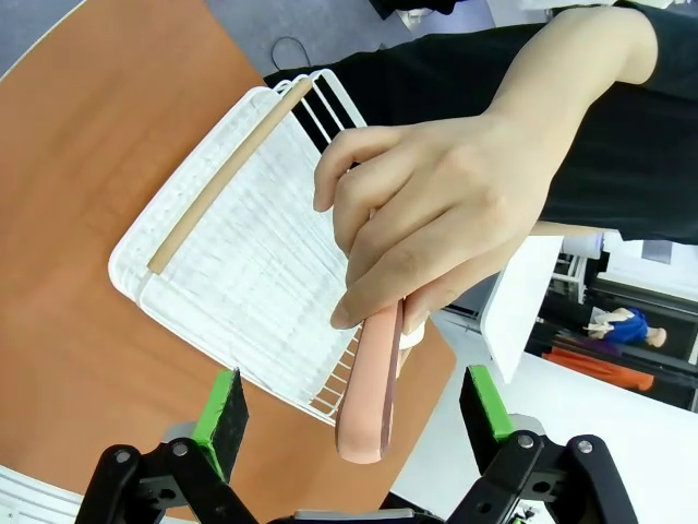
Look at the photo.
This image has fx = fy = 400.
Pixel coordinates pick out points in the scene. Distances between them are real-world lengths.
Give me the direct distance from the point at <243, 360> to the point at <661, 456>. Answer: approximately 170.5cm
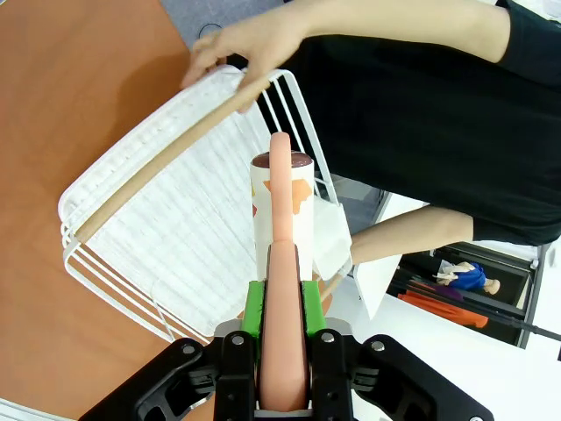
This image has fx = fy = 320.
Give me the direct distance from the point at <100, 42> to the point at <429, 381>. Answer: approximately 44.8cm
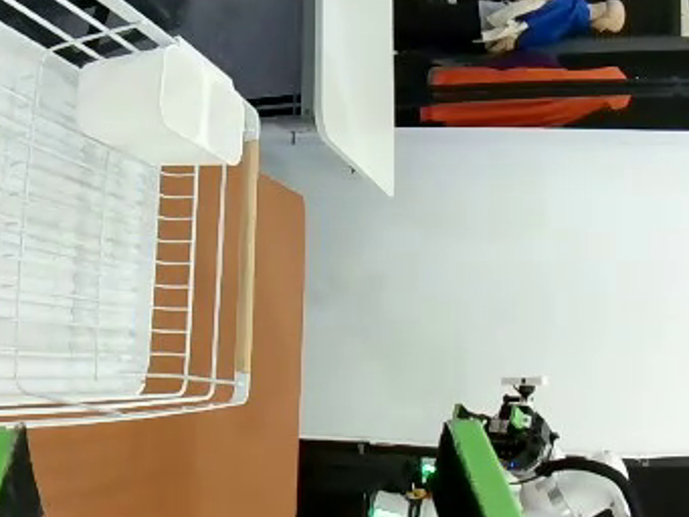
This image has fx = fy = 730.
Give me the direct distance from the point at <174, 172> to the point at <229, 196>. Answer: approximately 15.6cm
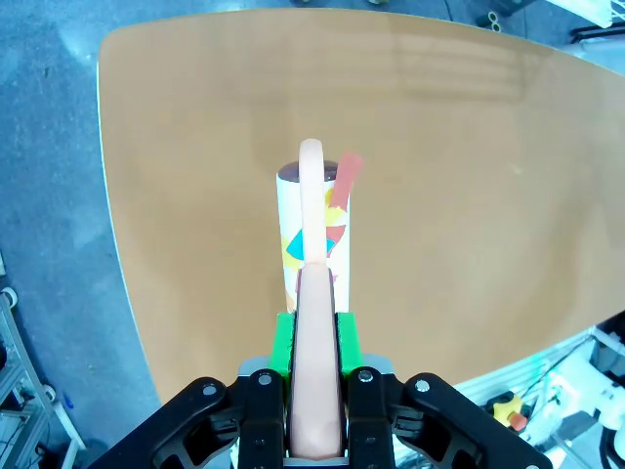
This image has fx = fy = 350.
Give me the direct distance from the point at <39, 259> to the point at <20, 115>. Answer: approximately 56.3cm
